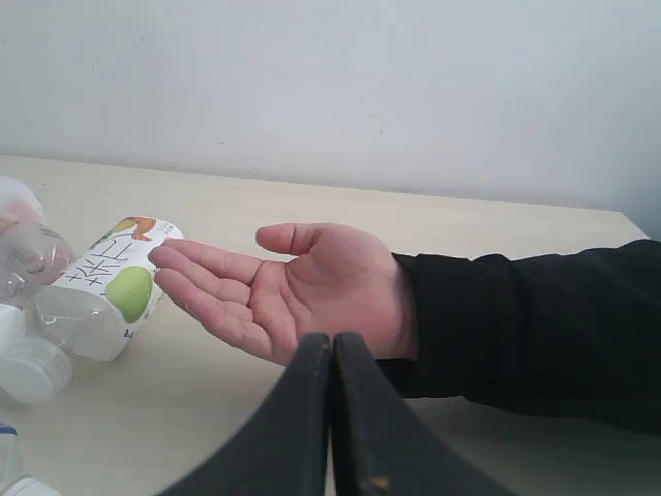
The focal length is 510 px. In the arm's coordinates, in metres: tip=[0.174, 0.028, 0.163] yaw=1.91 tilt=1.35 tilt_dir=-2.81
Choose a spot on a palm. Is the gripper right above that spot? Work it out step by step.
Palm: pixel (343, 284)
Going straight down, the gripper lands: below the picture
Offset right in the picture ≈ 0.013 m
Offset up in the picture ≈ 0.131 m
Picture right, in the arm's axes = (cos(yaw), sin(yaw)) = (cos(1.91), sin(1.91)) = (-0.333, 0.943)
Picture up, in the arm's axes = (-sin(yaw), cos(yaw)) = (-0.943, -0.333)
Move = offset right × picture right + offset up × picture up = 0.013 × (-0.333, 0.943) + 0.131 × (-0.943, -0.333) = (-0.128, -0.031) m
New position = tip + move = (0.174, 0.028) + (-0.128, -0.031) = (0.046, -0.003) m
Length of the move = √((-0.128)² + (-0.031)²) = 0.132 m
Lined up (within 0.02 m)? 0.132 ≥ 0.02, so no
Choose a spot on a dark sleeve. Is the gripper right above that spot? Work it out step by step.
Dark sleeve: pixel (549, 335)
Going straight down, the gripper lands: below the picture
Offset right in the picture ≈ 0.122 m
Offset up in the picture ≈ 0.111 m
Picture right, in the arm's axes = (cos(yaw), sin(yaw)) = (cos(1.91), sin(1.91)) = (-0.333, 0.943)
Picture up, in the arm's axes = (-sin(yaw), cos(yaw)) = (-0.943, -0.333)
Move = offset right × picture right + offset up × picture up = 0.122 × (-0.333, 0.943) + 0.111 × (-0.943, -0.333) = (-0.145, 0.078) m
New position = tip + move = (0.174, 0.028) + (-0.145, 0.078) = (0.029, 0.106) m
Length of the move = √((-0.145)² + 0.078²) = 0.165 m
Lined up (within 0.02 m)? 0.165 ≥ 0.02, so no
